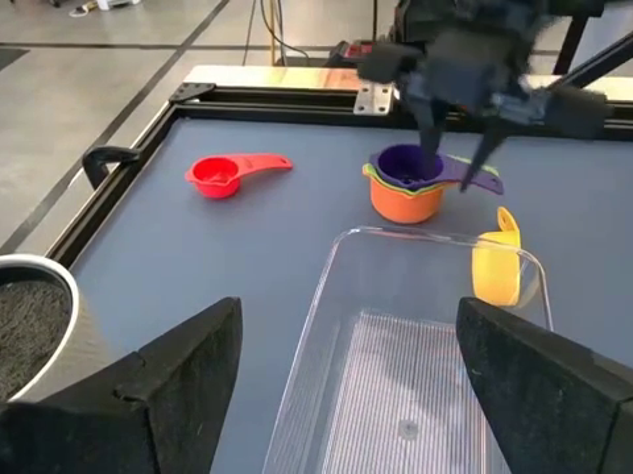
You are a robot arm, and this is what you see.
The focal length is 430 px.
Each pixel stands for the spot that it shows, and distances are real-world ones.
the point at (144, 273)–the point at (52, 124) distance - 2364mm
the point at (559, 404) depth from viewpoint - 69mm
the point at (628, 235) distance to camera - 454mm
